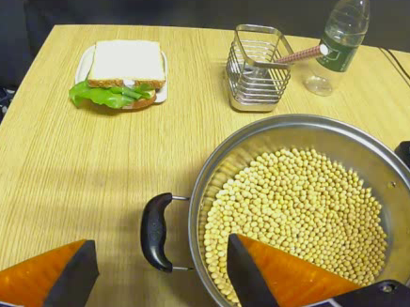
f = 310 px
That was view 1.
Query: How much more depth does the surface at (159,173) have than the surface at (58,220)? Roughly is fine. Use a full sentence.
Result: The depth of the surface at (159,173) minus the depth of the surface at (58,220) comes out to 59 millimetres.
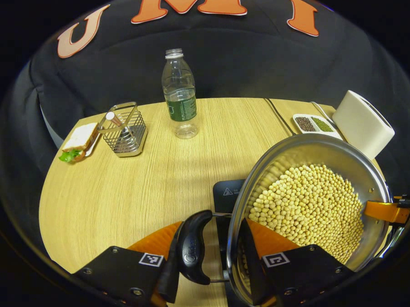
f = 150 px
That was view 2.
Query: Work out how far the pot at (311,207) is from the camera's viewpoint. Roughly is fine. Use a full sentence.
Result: Relative to the camera, the pot at (311,207) sits at a depth of 146 millimetres.
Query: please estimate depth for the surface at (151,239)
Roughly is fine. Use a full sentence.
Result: The surface at (151,239) is at a depth of 90 millimetres.
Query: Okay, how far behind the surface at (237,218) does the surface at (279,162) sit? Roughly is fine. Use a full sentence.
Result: The depth of the surface at (279,162) exceeds that of the surface at (237,218) by 65 millimetres.
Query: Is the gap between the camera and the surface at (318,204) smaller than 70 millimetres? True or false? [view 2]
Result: False
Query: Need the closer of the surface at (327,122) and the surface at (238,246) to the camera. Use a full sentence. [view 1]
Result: Between the surface at (327,122) and the surface at (238,246), the one more in the foreground is the surface at (238,246).
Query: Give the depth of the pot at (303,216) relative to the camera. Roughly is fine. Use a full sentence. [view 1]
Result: The distance from the camera to the pot at (303,216) is 330 millimetres.
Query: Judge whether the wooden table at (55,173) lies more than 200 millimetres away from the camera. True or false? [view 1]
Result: True
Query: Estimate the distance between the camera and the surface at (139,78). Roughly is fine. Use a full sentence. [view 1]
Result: The surface at (139,78) is at a depth of 381 millimetres.
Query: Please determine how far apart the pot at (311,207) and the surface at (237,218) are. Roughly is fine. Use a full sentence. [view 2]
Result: From the pot at (311,207) to the surface at (237,218) it is 128 millimetres.
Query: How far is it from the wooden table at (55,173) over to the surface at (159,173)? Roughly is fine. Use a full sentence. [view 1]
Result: Going straight from the wooden table at (55,173) to the surface at (159,173) covers 125 millimetres.
